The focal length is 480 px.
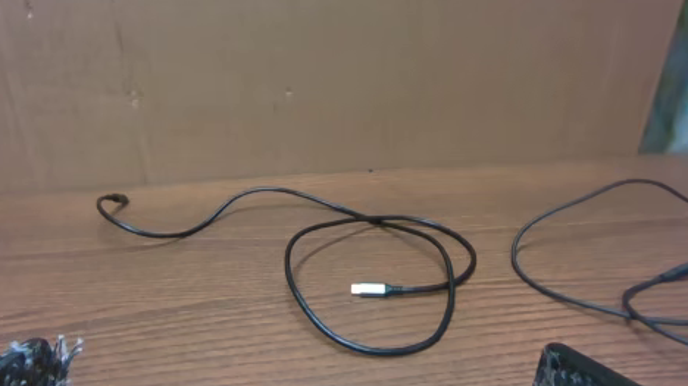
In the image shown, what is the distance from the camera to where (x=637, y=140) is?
678 mm

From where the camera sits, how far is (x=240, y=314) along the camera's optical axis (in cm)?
38.5

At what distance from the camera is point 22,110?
22.11 inches

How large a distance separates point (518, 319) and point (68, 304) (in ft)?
1.226

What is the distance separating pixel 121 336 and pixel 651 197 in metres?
0.575

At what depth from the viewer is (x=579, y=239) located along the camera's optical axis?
48.6 cm

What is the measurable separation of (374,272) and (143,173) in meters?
0.356

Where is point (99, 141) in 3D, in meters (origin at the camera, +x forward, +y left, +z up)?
(0.590, 0.316, 0.066)

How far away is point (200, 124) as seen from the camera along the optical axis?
596 mm

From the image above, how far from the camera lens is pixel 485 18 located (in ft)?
1.916

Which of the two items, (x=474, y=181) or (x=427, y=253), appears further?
(x=474, y=181)

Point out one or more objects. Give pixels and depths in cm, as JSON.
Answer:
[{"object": "brown cardboard wall", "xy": [280, 50], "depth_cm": 57.0}]

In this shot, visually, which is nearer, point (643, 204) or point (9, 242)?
point (9, 242)

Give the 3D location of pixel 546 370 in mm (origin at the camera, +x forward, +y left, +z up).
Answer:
(96, -39, -35)

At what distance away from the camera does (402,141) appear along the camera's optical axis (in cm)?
63.8

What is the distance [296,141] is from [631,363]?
423mm

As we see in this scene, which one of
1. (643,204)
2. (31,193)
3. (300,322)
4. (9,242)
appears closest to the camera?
(300,322)

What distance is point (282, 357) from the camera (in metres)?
0.344
